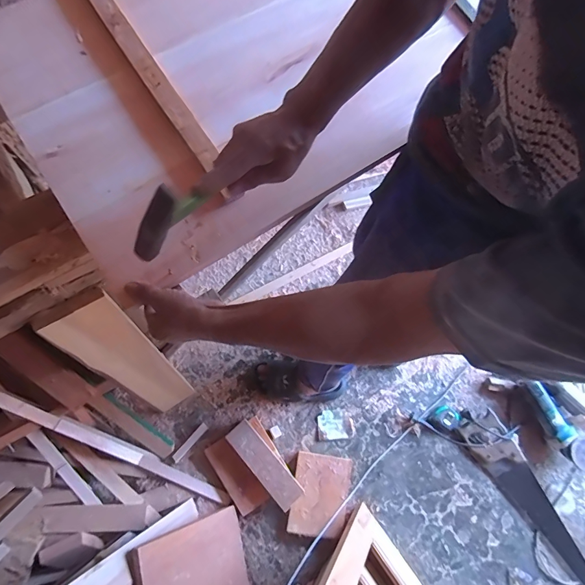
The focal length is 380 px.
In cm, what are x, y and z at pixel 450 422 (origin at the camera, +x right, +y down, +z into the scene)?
(46.9, 38.6, 114.0)

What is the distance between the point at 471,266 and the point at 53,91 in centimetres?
62.8

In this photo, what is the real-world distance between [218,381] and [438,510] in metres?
0.730

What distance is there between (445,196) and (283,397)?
865mm

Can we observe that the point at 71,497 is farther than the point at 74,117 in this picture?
Yes

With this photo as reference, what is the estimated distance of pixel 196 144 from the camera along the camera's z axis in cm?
55.1

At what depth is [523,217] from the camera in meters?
0.318

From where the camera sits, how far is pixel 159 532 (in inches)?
36.23

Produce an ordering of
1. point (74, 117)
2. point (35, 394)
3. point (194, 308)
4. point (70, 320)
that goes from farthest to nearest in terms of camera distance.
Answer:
point (35, 394), point (70, 320), point (74, 117), point (194, 308)

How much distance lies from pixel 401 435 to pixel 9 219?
3.525 feet

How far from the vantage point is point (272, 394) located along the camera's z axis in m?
1.149

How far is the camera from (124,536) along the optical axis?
97.3cm

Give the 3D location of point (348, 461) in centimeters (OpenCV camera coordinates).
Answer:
(16.1, 48.3, 109.9)

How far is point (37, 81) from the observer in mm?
563

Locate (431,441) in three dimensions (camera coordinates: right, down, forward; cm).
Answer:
(41.4, 44.5, 114.2)

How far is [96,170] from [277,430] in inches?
33.47

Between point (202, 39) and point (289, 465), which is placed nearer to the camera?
point (202, 39)

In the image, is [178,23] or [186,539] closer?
[178,23]

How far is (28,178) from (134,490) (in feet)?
3.120

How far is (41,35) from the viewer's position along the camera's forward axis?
57.7cm

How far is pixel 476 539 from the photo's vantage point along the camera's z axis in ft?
3.514

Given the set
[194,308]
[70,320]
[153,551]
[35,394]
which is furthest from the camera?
[35,394]

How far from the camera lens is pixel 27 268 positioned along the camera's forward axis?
1.761 feet
